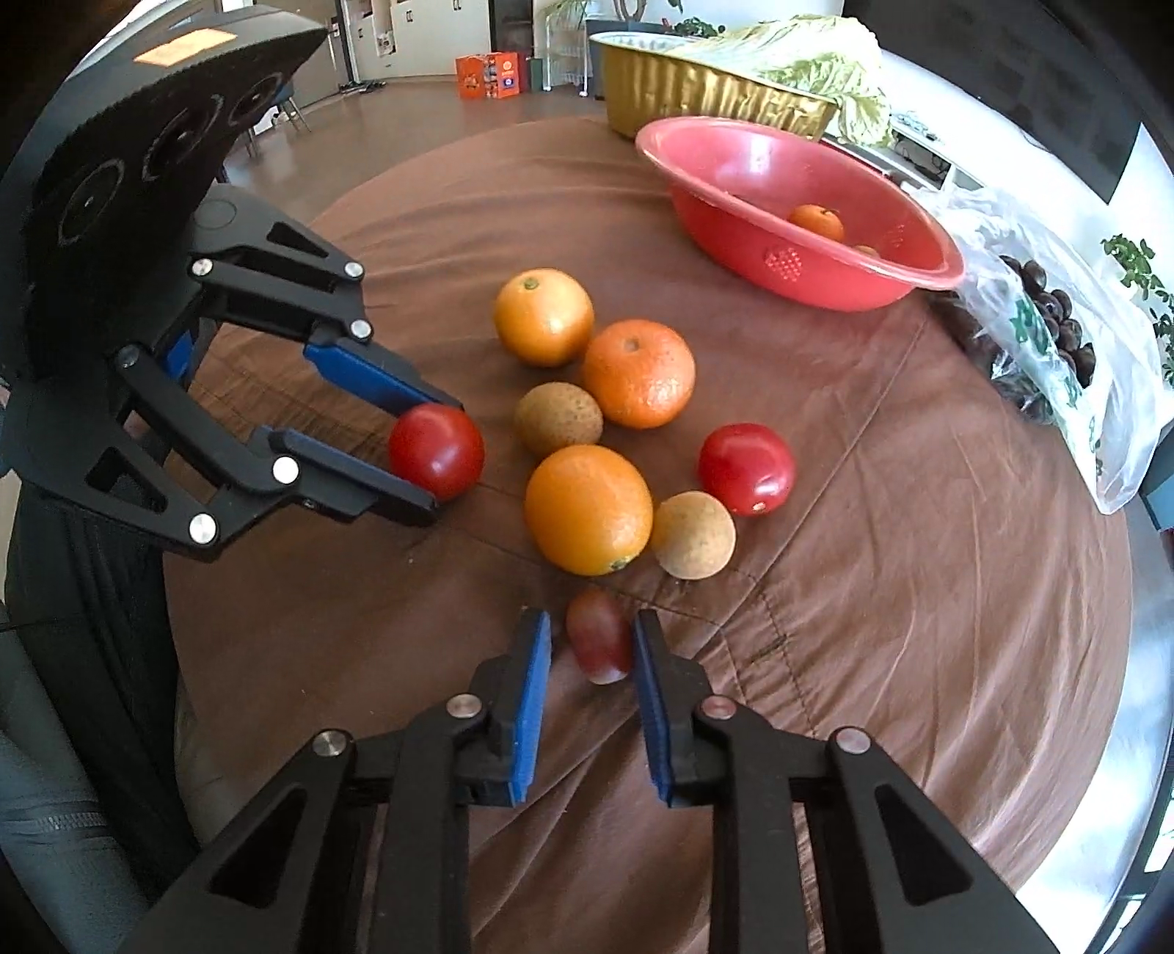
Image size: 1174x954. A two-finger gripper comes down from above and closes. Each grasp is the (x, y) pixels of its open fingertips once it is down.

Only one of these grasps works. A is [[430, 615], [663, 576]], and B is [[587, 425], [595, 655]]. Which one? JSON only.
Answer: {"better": "B", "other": "slips"}

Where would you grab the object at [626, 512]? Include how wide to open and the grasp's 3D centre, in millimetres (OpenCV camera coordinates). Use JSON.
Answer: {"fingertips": [[493, 522], [679, 533]], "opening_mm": 57, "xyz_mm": [-1, 6, 135]}

